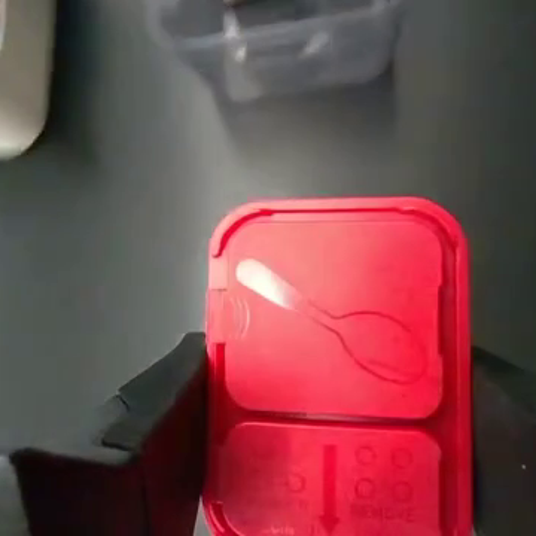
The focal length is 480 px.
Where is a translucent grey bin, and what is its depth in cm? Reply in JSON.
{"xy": [325, 49], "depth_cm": 25.8}
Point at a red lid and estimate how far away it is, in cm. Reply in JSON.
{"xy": [338, 277], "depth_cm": 8.9}
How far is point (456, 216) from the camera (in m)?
0.292
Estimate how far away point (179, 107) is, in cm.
33.3
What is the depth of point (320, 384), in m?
0.087
